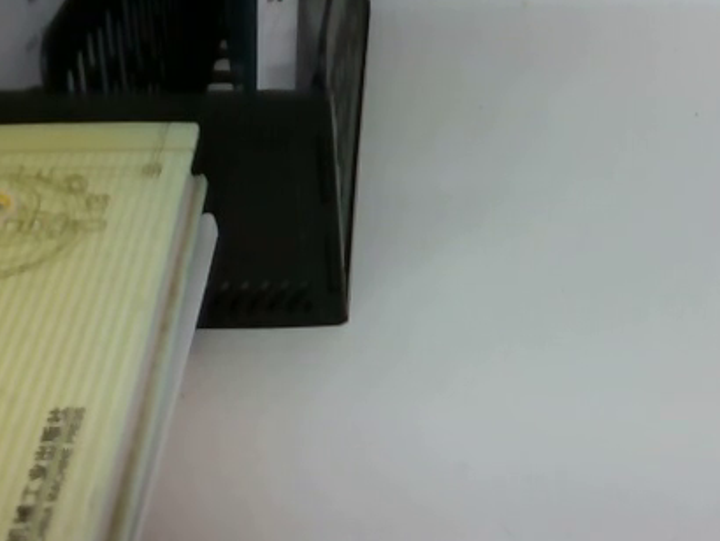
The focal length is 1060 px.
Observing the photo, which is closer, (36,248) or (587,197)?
(36,248)

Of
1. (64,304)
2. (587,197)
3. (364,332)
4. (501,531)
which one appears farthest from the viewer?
(587,197)

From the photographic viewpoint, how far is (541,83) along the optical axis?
0.513 metres

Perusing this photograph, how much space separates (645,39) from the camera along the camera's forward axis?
0.546m

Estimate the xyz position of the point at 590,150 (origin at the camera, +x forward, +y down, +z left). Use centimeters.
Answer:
(46.5, -5.3, -10.1)

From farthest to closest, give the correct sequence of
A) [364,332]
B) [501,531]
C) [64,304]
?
[364,332], [501,531], [64,304]

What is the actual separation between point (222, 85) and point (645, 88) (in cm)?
20.2

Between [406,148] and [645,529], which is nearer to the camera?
[645,529]

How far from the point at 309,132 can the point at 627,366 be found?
5.22 inches

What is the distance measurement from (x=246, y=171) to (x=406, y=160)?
140mm

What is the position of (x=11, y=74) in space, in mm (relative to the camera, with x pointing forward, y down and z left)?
(426, -75, 133)

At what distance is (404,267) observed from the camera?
0.405 metres

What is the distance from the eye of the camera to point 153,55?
1.459ft

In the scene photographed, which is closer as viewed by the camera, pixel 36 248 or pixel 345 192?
pixel 36 248

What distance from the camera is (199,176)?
1.106ft

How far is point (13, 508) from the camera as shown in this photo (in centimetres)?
21.4

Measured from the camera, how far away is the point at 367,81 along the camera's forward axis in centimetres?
52.1

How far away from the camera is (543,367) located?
358 millimetres

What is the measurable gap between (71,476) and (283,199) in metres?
0.145

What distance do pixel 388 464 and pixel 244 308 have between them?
0.273 feet

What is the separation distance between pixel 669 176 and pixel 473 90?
4.37 inches

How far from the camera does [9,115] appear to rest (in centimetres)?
32.9

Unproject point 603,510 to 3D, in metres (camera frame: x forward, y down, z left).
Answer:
(0.309, 0.071, -0.072)
